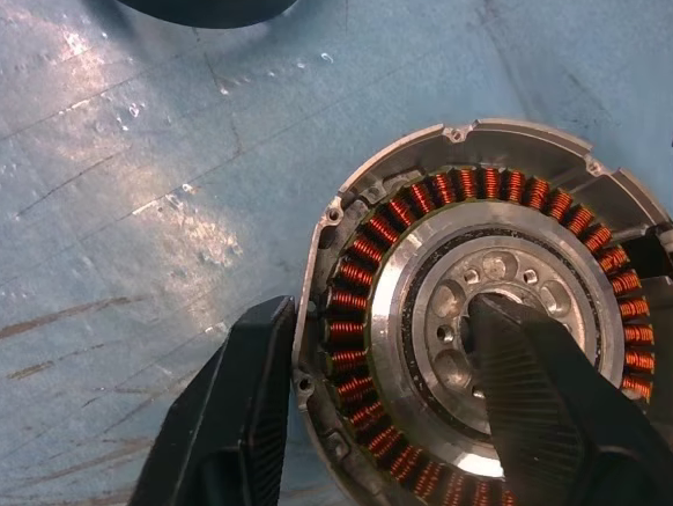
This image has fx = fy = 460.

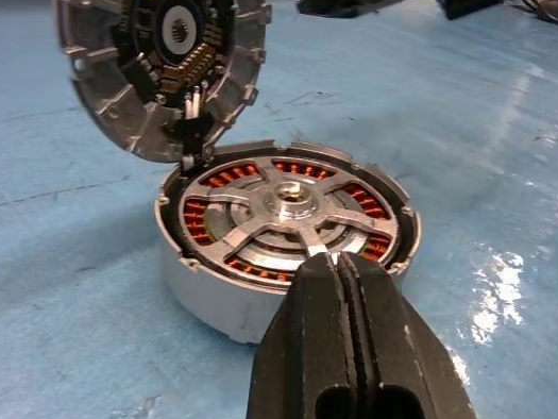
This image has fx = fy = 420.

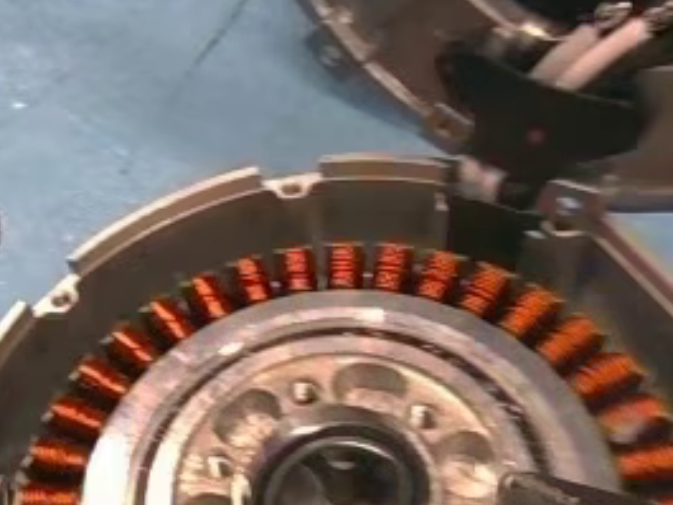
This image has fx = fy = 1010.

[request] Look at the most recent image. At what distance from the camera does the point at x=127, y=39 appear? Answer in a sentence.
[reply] Relative to the camera, the point at x=127, y=39 sits at a depth of 21.0 centimeters.
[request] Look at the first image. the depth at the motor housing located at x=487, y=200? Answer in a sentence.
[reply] The z-distance from the camera to the motor housing located at x=487, y=200 is 11.4 centimeters.
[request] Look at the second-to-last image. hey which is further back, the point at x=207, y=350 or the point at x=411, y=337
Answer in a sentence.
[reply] Comparing the point at x=207, y=350 with the point at x=411, y=337, the object at greater depth is the point at x=207, y=350.
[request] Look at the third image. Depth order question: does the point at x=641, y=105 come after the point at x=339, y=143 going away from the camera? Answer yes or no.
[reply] No.
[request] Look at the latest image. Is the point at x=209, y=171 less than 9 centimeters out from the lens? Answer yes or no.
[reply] No.
